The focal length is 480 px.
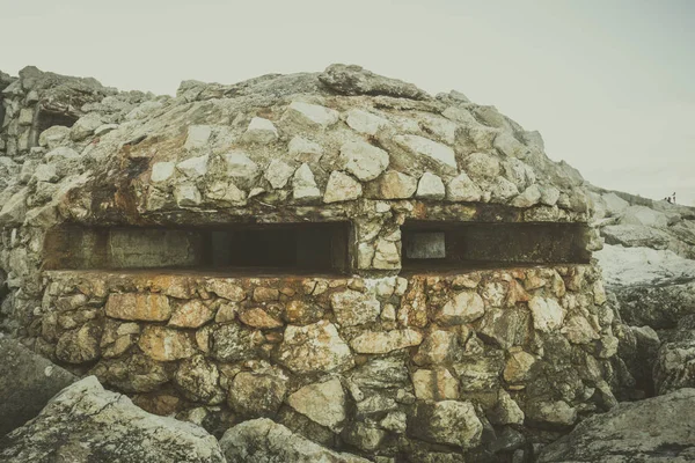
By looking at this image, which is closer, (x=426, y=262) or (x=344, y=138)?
(x=344, y=138)

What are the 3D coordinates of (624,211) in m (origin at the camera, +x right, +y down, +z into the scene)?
(4.27, -0.31, 7.35)

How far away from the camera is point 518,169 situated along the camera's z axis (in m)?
3.30

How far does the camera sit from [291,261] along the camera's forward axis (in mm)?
4523

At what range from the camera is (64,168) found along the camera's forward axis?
3713 mm

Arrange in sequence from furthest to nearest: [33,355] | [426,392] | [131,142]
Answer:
[131,142] → [426,392] → [33,355]

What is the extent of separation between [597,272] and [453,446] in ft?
5.57

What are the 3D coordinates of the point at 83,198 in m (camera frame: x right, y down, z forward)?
(-1.80, -0.23, 3.26)

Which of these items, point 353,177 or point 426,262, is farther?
point 426,262

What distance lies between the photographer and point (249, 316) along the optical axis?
2.74m

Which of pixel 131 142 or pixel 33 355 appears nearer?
pixel 33 355

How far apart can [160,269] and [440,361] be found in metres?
1.99

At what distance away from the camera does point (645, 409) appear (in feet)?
8.84

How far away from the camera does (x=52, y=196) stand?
353 centimetres

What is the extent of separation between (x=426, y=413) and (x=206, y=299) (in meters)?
1.44

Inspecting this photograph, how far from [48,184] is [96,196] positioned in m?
0.72

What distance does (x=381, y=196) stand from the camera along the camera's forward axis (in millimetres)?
2816

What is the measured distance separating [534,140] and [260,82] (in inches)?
99.4

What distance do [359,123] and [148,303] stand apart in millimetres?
1747

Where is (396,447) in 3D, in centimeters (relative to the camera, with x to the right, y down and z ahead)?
(28, 125, 275)

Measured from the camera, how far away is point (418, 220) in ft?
9.78

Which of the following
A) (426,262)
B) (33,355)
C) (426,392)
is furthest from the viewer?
(426,262)

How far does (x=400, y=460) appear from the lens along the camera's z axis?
2.78 meters
